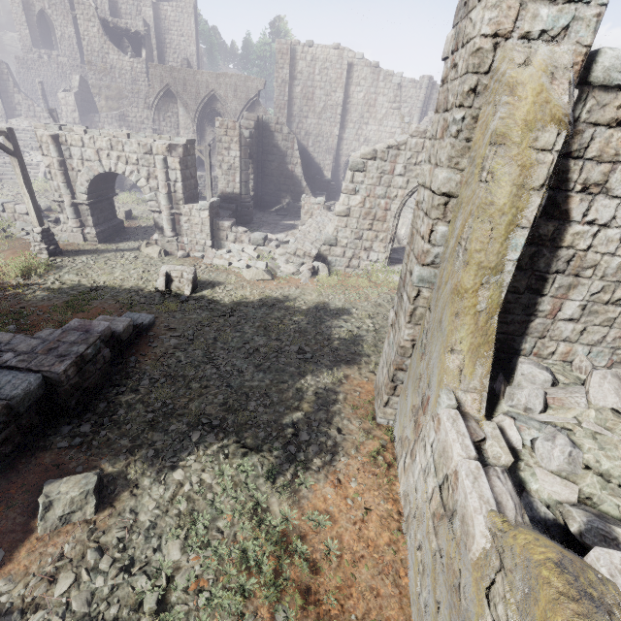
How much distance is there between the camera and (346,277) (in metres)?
14.5

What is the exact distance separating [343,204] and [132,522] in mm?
12638

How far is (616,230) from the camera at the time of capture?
473 cm

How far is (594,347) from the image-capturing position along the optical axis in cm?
571

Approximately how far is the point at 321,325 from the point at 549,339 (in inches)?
241

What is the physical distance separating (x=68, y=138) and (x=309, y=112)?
22.0 meters

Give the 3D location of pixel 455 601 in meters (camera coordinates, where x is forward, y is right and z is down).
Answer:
(2.94, 1.37, 2.75)

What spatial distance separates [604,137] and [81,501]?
9.05 m

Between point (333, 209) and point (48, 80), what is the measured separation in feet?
138

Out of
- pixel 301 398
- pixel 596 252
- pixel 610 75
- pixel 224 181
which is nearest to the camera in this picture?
pixel 610 75

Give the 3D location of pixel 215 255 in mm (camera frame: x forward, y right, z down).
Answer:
(15008, -4573, -2650)

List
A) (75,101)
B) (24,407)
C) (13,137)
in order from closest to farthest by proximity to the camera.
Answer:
1. (24,407)
2. (13,137)
3. (75,101)

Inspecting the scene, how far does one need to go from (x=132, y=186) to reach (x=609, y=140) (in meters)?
30.2

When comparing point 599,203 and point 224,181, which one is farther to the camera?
point 224,181

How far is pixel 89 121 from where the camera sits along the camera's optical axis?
2845 cm

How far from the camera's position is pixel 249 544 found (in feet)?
14.6

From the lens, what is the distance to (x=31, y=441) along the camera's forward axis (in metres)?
5.66

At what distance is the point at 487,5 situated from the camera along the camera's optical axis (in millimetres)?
3588

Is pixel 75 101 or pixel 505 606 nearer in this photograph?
pixel 505 606

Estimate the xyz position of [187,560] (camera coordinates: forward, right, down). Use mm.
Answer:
(4281, -1692, 3445)

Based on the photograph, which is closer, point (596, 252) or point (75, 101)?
point (596, 252)

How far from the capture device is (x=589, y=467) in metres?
3.86

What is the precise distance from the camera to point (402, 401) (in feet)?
19.9
